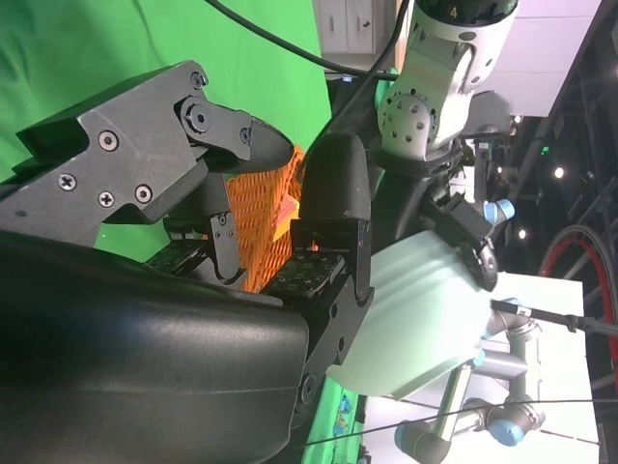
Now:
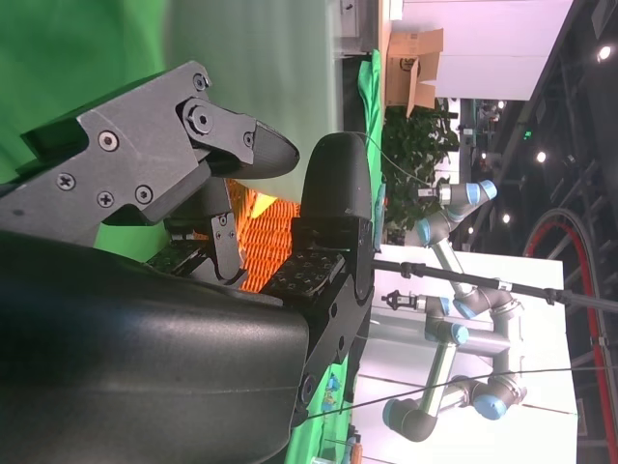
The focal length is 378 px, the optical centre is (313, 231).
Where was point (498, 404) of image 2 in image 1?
[515, 430]
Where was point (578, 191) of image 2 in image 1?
[598, 208]
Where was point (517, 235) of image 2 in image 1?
[533, 251]
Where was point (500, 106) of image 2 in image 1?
[517, 121]
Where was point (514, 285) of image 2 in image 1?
[533, 311]
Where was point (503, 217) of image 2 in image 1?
[519, 233]
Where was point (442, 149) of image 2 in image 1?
[457, 163]
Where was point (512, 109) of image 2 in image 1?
[529, 124]
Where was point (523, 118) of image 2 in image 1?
[541, 133]
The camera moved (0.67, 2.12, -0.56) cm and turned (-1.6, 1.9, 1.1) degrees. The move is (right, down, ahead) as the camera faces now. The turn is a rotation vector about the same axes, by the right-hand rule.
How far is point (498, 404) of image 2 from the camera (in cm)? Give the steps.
Match in image 1: (515, 430)
Lens distortion: small
Without the rotation = (515, 430) rotated by (1.6, -1.9, -1.1) degrees = (500, 410)
Parallax in y = 410 − 404 = 6 px, too small to triangulate
Depth ≈ 151.5 cm
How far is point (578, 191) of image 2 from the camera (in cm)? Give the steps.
Match in image 1: (598, 208)
Lens distortion: small
Without the rotation = (598, 208) rotated by (1.6, -1.9, -1.1) degrees = (579, 193)
Parallax in y = 193 − 191 = 2 px, too small to triangulate
Depth ≈ 445.5 cm
